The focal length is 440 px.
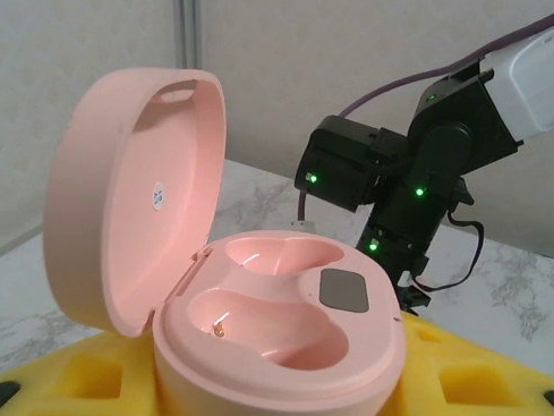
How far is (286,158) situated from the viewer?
0.828 m

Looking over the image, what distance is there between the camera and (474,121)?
0.976ft

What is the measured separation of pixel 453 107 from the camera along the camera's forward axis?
298 millimetres

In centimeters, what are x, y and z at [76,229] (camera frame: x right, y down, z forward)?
(-2.9, 0.3, 6.3)

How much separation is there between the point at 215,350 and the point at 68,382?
2.5cm

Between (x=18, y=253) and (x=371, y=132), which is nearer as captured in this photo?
(x=371, y=132)

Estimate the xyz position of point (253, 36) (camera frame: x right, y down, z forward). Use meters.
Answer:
(-0.040, -0.290, 0.745)

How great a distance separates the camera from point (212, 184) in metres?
0.125

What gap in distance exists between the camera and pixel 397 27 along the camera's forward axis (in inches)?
25.04

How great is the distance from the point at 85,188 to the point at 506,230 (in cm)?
75.3

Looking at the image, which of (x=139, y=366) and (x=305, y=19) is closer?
(x=139, y=366)

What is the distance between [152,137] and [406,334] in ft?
0.209

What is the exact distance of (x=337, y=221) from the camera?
0.660 metres

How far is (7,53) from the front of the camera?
20.09 inches

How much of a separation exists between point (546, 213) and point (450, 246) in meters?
0.172

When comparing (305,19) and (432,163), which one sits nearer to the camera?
(432,163)

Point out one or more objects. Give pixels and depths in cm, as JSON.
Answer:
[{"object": "case", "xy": [279, 353], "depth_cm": 7.7}]

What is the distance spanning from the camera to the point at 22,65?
1.746ft
